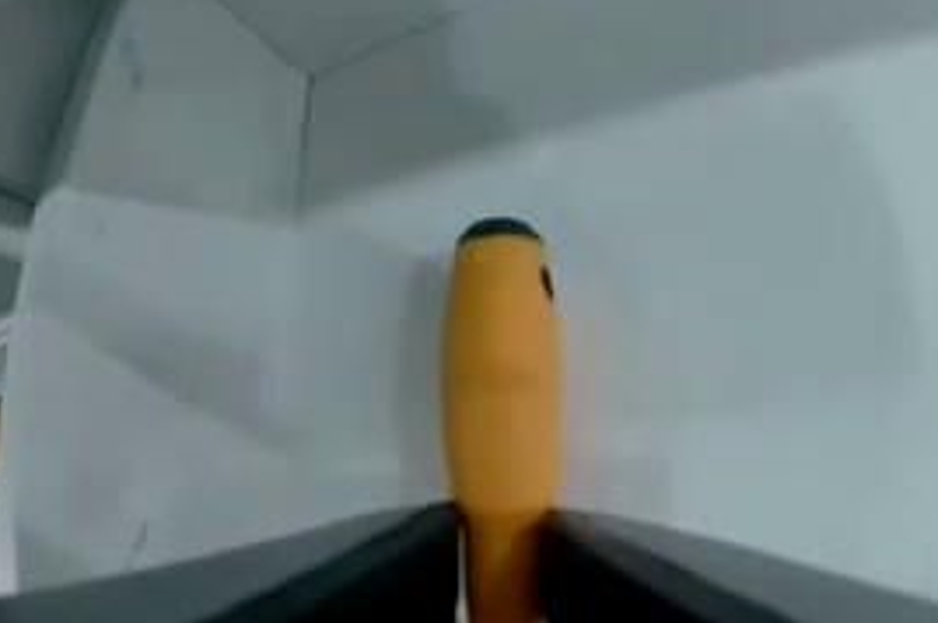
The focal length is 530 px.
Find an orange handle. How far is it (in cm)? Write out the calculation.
Location: (505, 351)
Edge pixels: (446, 449), (561, 449)
Size in pixels = 561 - 446 = 115 px
Actual size ≈ 2.6 cm
Depth = focal length × actual size / size in pixels = 530 × 2.6 / 115 = 12.0 cm
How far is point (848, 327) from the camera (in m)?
0.107
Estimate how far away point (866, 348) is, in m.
0.104
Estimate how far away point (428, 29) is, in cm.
18.1
